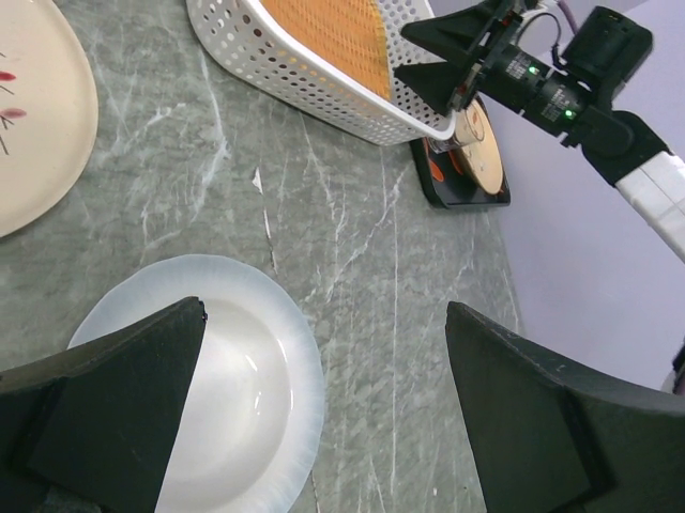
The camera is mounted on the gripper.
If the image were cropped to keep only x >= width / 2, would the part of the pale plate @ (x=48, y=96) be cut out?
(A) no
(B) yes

B

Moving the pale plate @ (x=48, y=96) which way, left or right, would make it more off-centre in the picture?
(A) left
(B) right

A

